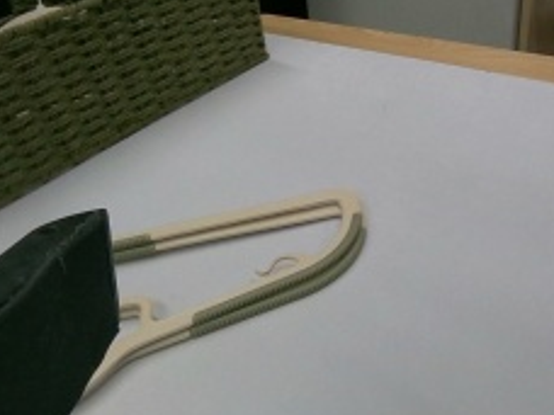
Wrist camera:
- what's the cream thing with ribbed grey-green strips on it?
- hanger
- What is the depth separation between pixel [149, 231] and the basket at [59, 52], the farther of the two? No need to be exact.
- about 6 centimeters
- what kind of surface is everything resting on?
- a plain white tabletop
- Between pixel [132, 328] and pixel [251, 105], how much farther out is the latter? No need to be exact.
- about 19 centimeters
- I want to know how far pixel [470, 348] is from the camera. No need to be exact.
- about 25 centimeters
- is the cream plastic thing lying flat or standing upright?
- flat
- Estimate the camera's range to pixel [518, 348]. No need to be exact.
- about 24 centimeters
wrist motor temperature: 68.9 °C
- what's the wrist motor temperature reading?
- 68.9 °C
